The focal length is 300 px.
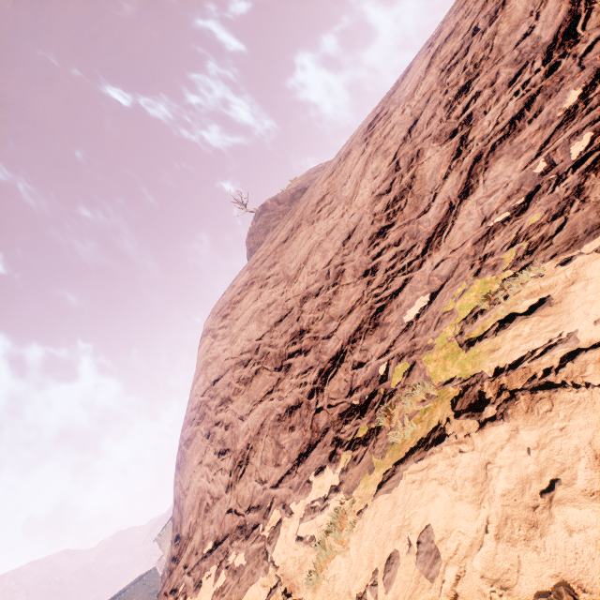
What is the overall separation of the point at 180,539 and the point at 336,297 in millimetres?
7191

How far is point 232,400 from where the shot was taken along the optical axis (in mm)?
8141

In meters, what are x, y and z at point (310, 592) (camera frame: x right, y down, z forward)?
(0.09, 2.52, 2.58)

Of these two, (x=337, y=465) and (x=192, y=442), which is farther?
(x=192, y=442)

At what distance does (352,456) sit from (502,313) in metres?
2.32

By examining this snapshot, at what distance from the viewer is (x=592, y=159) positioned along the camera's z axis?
2760 millimetres

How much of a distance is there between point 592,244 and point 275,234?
12.4m

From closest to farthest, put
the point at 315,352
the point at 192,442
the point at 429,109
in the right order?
1. the point at 315,352
2. the point at 429,109
3. the point at 192,442

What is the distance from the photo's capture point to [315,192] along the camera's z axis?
1173 cm

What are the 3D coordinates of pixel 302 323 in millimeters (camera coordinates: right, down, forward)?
(59, 603, 7570)

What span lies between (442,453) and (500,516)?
74cm

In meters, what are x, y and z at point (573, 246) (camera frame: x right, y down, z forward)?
(2.14, -0.42, 2.35)

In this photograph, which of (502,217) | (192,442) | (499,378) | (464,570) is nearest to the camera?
(464,570)

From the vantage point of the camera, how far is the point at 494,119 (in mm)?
4742

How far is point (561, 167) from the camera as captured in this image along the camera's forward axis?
3.08m

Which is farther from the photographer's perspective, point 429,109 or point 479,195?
point 429,109

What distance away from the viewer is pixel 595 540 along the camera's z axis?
114 cm

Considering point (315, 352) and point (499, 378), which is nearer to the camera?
point (499, 378)

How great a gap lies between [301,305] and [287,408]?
2995 mm

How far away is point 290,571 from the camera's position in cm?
324

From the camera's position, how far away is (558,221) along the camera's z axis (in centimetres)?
269

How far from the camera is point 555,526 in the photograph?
1.28 metres

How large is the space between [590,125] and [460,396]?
3073 millimetres
